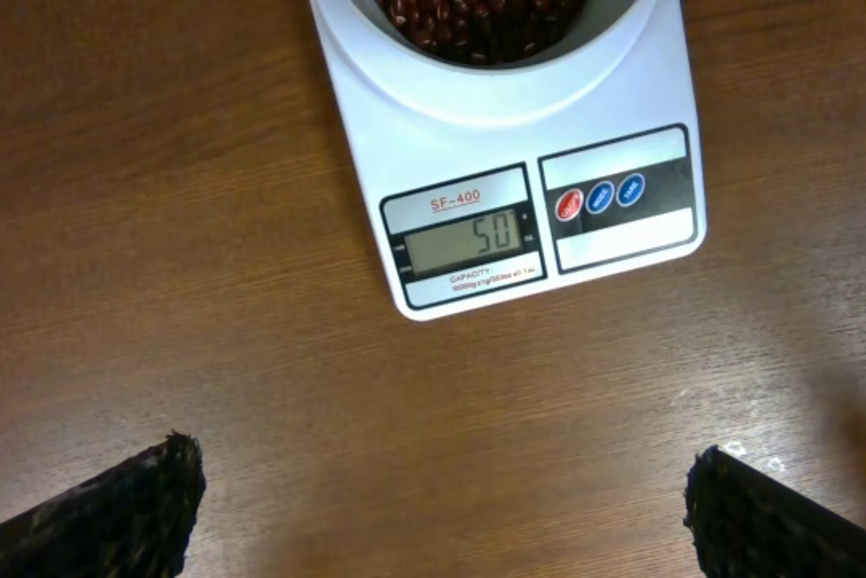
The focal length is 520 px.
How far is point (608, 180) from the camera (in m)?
0.237
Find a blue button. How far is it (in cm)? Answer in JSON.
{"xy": [634, 185], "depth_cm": 23.8}
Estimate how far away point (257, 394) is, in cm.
27.4
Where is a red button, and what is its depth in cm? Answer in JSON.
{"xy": [570, 203], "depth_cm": 23.9}
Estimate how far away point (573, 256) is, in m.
0.247
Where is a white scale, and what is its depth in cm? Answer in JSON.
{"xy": [530, 167], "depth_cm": 23.4}
